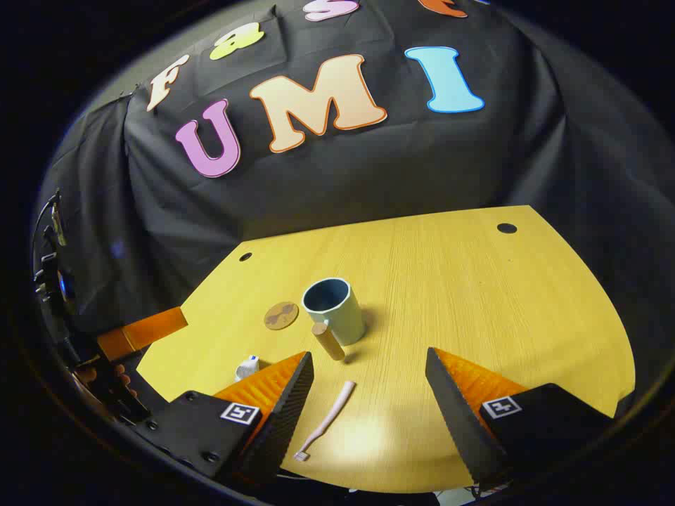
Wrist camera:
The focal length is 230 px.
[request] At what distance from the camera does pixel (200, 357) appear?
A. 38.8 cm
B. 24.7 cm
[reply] A. 38.8 cm
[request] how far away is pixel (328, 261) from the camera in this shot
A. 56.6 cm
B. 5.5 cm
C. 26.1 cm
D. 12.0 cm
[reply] A. 56.6 cm
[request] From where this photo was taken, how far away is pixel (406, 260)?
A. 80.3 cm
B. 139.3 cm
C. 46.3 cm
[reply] C. 46.3 cm
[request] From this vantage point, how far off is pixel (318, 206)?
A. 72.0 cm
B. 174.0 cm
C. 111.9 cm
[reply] A. 72.0 cm
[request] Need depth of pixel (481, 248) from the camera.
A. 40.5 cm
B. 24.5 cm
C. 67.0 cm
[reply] A. 40.5 cm
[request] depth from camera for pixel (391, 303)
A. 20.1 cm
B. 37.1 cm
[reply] B. 37.1 cm
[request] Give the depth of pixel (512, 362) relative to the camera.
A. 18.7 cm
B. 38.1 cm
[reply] A. 18.7 cm
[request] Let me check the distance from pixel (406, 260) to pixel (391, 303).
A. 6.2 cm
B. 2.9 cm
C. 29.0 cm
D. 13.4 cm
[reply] D. 13.4 cm
